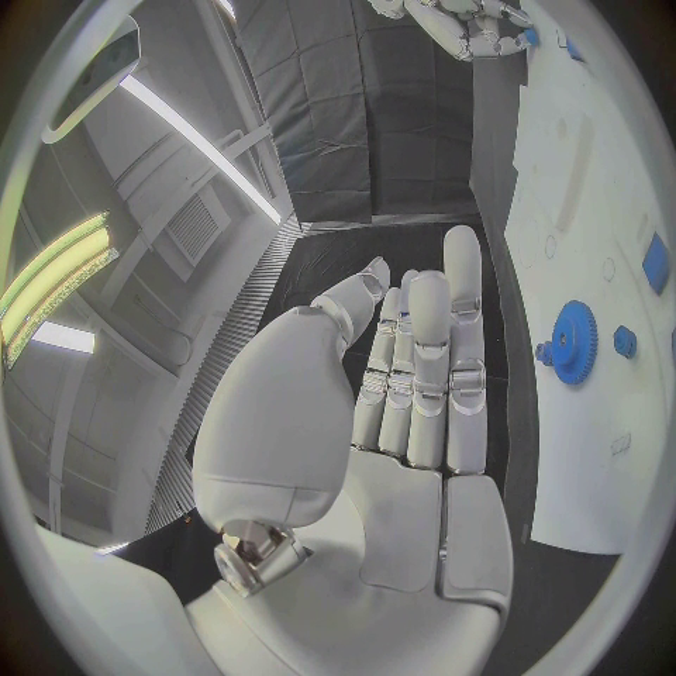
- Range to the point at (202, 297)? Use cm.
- 139.1 centimetres, roughly.
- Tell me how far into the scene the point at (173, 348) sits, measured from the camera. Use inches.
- 48.0 inches or so.
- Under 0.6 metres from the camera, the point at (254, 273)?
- no
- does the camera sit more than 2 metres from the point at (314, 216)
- no
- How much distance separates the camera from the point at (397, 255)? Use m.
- Roughly 0.939 metres.
